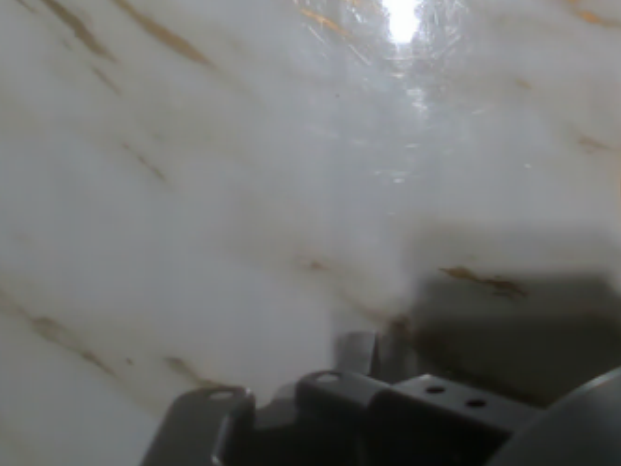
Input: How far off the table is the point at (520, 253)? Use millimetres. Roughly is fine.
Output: 0 mm
